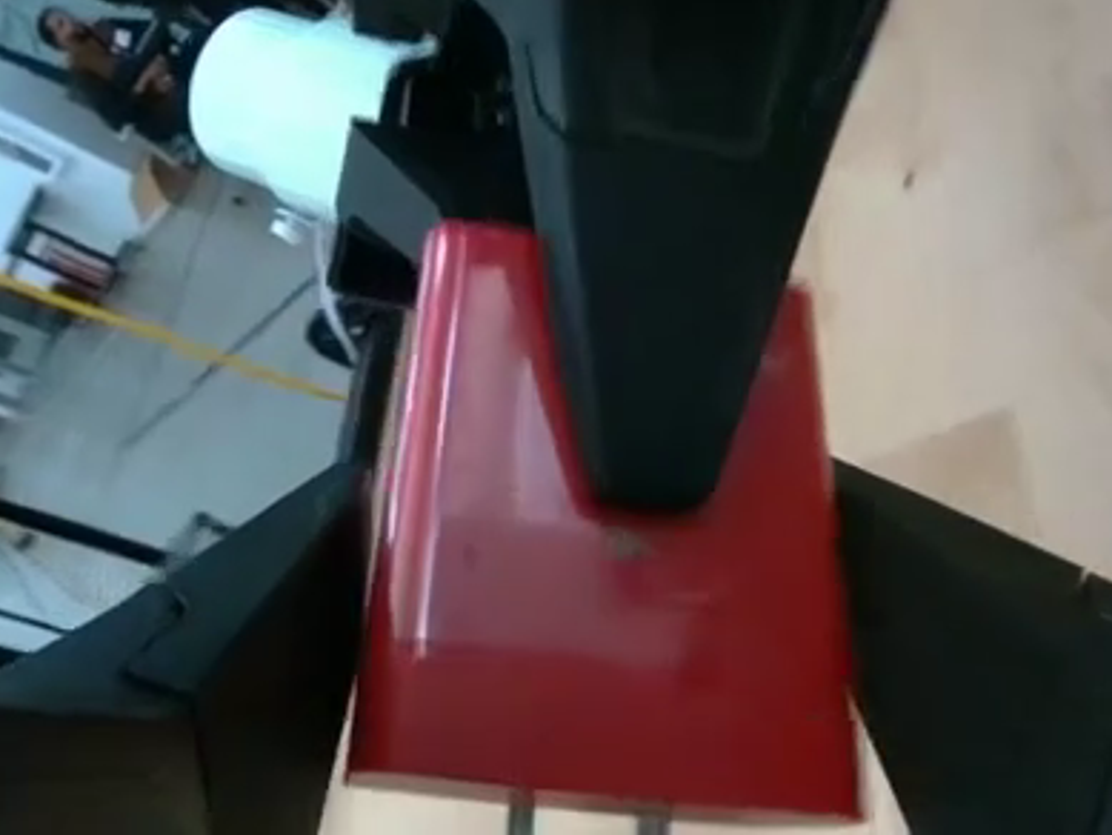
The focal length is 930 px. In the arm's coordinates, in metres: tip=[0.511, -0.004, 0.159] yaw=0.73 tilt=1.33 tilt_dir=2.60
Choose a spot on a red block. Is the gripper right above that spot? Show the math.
Red block: pixel (604, 667)
Spot straight below the gripper: (578, 491)
Error right in the picture: about 0.007 m
Error up in the picture: about -0.028 m
Picture right, in the arm's axes = (cos(yaw), sin(yaw)) = (cos(0.73), sin(0.73)) = (0.745, 0.667)
Picture up, in the arm's axes = (-sin(yaw), cos(yaw)) = (-0.667, 0.745)
Move = error right * picture right + error up * picture up = 0.007 * (0.745, 0.667) + (-0.028) * (-0.667, 0.745) = (0.024, -0.016) m
Goal = tip + move = (0.511, -0.004) + (0.024, -0.016) = (0.535, -0.020) m
Length of the move = sqrt(0.024^2 + (-0.016)^2) = 0.029 m
Lined up (within 0.02 m)? 0.029 >= 0.02, so no
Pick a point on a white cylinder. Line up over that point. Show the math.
White cylinder: pixel (293, 75)
Spot straight below the gripper: (578, 491)
Error right in the picture: about -0.159 m
Error up in the picture: about 0.341 m
Picture right, in the arm's axes = (cos(yaw), sin(yaw)) = (cos(0.73), sin(0.73)) = (0.745, 0.667)
Picture up, in the arm's axes = (-sin(yaw), cos(yaw)) = (-0.667, 0.745)
Move = error right * picture right + error up * picture up = -0.159 * (0.745, 0.667) + 0.341 * (-0.667, 0.745) = (-0.346, 0.148) m
Goal = tip + move = (0.511, -0.004) + (-0.346, 0.148) = (0.165, 0.144) m
Length of the move = sqrt((-0.346)^2 + 0.148^2) = 0.376 m
Lined up before moving (within 0.02 m)? 0.376 >= 0.02, so no
